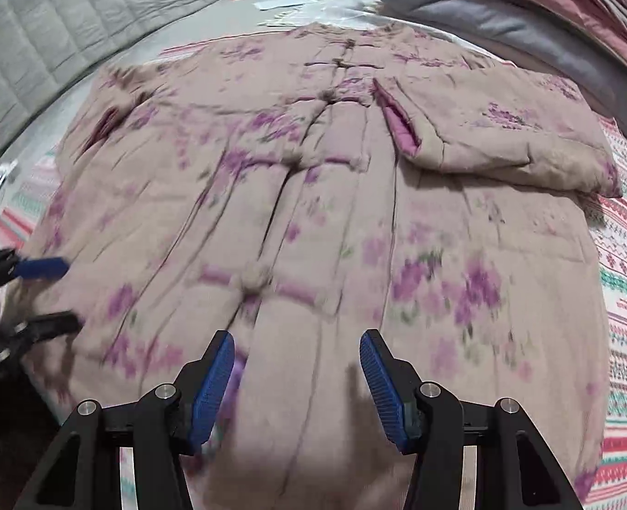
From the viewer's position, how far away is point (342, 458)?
0.094 meters

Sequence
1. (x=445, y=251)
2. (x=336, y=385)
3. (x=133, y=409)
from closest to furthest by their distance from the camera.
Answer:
(x=133, y=409), (x=336, y=385), (x=445, y=251)

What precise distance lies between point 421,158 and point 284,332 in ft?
0.433

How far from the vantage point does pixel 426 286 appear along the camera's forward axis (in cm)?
13.5

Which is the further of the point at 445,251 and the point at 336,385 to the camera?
the point at 445,251

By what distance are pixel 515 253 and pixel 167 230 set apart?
0.695 feet

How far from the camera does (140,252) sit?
146 mm

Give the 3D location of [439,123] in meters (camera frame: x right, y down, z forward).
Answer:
(0.094, -0.097, 0.179)

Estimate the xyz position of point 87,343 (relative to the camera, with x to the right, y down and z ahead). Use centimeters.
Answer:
(-12.6, 5.0, 11.5)

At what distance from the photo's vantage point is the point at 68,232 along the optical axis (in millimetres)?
159

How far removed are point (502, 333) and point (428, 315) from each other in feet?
0.145

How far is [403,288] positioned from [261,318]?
6.9 centimetres

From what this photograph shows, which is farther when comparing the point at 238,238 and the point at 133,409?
the point at 238,238

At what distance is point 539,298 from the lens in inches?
4.94

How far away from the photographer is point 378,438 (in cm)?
9.8

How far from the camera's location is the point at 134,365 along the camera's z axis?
113 millimetres

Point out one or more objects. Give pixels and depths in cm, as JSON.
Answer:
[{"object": "padded floral jacket", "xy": [297, 198], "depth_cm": 16.4}]

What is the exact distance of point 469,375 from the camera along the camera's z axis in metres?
0.110
